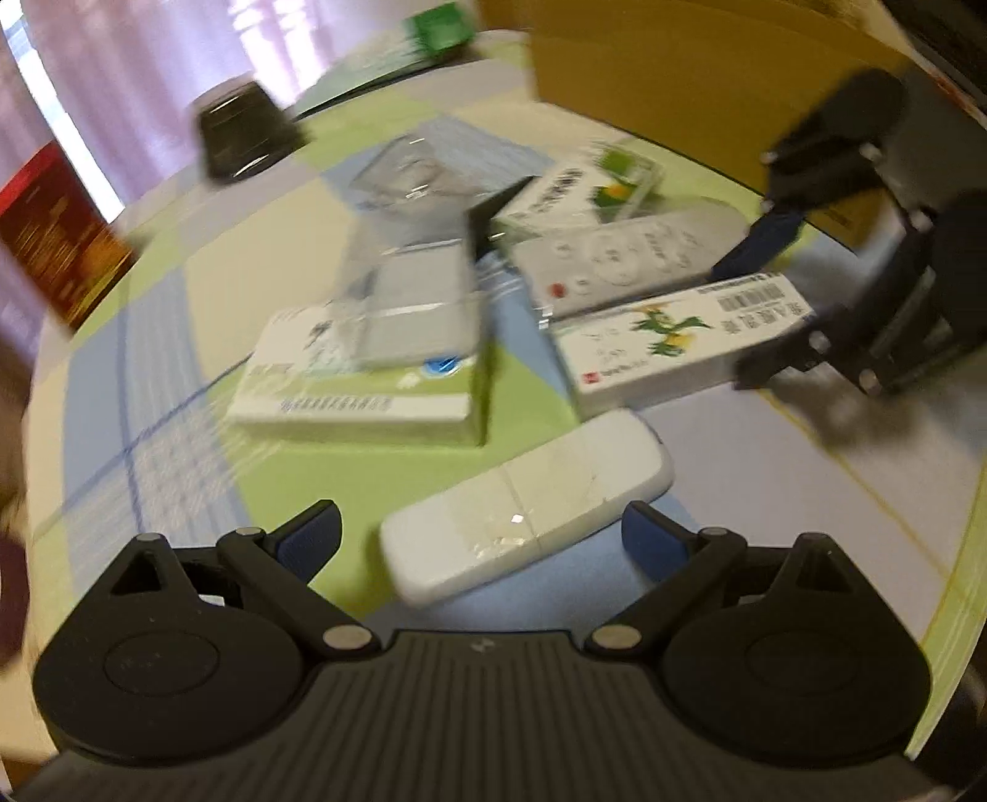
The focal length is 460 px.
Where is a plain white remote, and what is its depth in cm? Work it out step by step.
Position in the image: (530, 493)
Endpoints: (504, 463), (547, 556)
Apparent size = √((547 - 504)² + (556 - 463)²) = 102 px
Real size ≈ 3.8 cm
Distance from the camera = focal length × real size / apparent size = 460 × 3.8 / 102 = 17.1 cm
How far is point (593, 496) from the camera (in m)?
0.158
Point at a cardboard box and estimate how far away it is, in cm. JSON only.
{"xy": [678, 74], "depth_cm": 24.9}
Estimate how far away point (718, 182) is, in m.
0.280
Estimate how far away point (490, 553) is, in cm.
15.2
